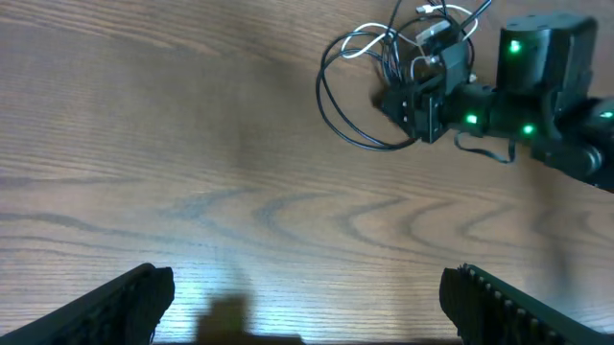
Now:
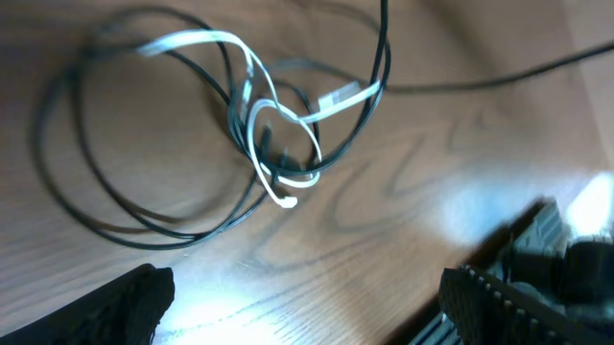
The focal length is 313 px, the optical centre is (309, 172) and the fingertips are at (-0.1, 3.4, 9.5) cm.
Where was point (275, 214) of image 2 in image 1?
[372, 201]
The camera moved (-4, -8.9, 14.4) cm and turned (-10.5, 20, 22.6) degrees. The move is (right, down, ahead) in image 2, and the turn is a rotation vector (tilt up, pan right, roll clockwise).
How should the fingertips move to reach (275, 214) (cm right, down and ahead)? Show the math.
Same point in image 1: (372, 201)
Lens distortion: small
With the camera's turn undone = (372, 201) rotated by (10.5, -20, -22.6) degrees = (259, 140)
Parallax in y = 140 − 214 = -74 px
Pixels from centre = 140 − 172 = -32 px
Depth = (focal length × move down − pixels from centre × move ahead) ÷ parallax = (313 × (-8.9) − (-32) × 14.4) ÷ (-74) = (-2785.7 − (-460.8)) ÷ (-74) = -2324.9 ÷ (-74) = 31.4 cm
Right of the camera = (x − centre x) × depth ÷ focal length = (275 − 309) × 31.4 ÷ 313 = -3.4 cm
Down from the camera = (y − centre y) × depth ÷ focal length = (214 − 172) × 31.4 ÷ 313 = 4.2 cm
Offset = (right, down, depth) − fingertips = (-3.4, 4.2, 31.4) − (-0.1, 3.4, 9.5) = (-3.3, 0.8, 21.9) cm
Between the fingers? no
